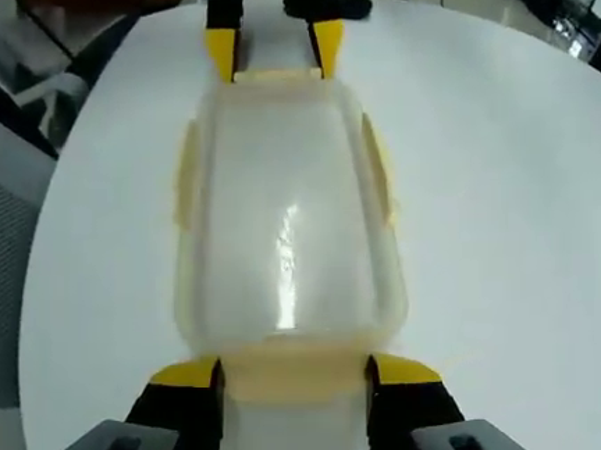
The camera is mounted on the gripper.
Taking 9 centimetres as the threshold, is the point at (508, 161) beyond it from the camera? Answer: Yes
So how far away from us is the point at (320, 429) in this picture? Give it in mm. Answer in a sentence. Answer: The z-distance from the camera to the point at (320, 429) is 122 millimetres.
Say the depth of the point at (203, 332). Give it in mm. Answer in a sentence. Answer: In this image, the depth of the point at (203, 332) is roughly 126 millimetres.
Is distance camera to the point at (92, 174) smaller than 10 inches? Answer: Yes
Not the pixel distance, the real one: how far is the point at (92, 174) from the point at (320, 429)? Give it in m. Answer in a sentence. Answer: Measured in 3D, the distance from the point at (92, 174) to the point at (320, 429) is 0.226 metres.
